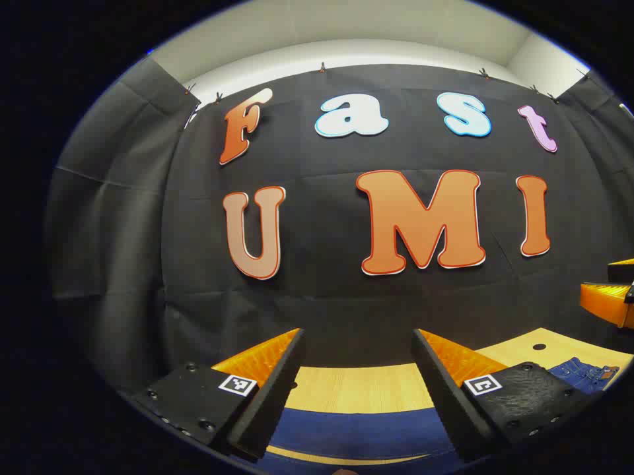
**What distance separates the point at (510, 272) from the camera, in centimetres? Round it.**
about 46 cm

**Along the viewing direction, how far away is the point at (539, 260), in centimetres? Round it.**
about 41 cm

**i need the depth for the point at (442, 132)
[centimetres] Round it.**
about 53 cm

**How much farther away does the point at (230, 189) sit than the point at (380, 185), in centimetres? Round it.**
about 16 cm

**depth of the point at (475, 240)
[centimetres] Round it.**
about 49 cm

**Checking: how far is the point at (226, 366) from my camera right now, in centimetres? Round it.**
about 9 cm

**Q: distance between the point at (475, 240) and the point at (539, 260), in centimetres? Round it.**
about 31 cm

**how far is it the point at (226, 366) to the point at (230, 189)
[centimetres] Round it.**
about 76 cm

